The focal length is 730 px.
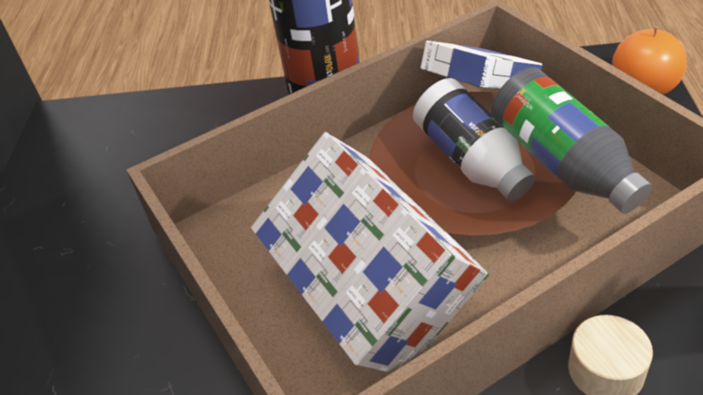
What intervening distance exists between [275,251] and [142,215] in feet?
0.603

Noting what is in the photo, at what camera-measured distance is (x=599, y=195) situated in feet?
1.845

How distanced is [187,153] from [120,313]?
5.69 inches

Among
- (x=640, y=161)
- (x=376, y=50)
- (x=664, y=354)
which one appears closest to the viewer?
(x=664, y=354)

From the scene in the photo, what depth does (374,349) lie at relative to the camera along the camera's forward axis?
0.485 metres

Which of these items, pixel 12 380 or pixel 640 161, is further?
pixel 640 161

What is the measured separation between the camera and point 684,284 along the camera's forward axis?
0.561 m

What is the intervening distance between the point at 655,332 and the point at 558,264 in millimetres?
88

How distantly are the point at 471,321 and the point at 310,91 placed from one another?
0.254 meters

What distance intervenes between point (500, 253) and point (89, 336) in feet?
1.114

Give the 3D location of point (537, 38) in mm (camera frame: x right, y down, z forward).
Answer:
(178, -152, 698)

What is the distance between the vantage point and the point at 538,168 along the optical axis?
2.150ft

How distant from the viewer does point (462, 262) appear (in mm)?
483

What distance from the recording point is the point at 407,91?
0.730 meters

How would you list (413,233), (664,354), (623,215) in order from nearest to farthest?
(413,233) → (664,354) → (623,215)

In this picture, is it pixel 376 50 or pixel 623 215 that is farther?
pixel 376 50

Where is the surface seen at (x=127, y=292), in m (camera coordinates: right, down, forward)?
(-0.188, 0.080, 0.616)

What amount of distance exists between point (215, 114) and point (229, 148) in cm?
14.2

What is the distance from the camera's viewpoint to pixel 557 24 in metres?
2.015

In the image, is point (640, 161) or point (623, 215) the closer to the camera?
point (623, 215)

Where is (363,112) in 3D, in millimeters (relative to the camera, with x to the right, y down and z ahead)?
(12, -83, 714)

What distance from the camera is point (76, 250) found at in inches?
25.89

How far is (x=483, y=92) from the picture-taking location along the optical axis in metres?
0.717
